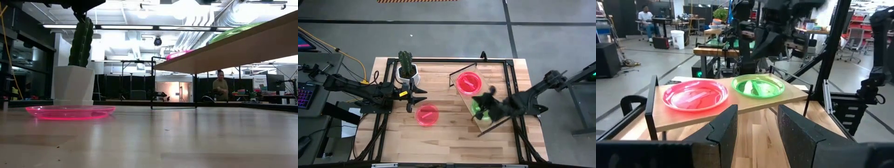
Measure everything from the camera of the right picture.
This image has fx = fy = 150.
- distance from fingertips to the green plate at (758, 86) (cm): 35.7
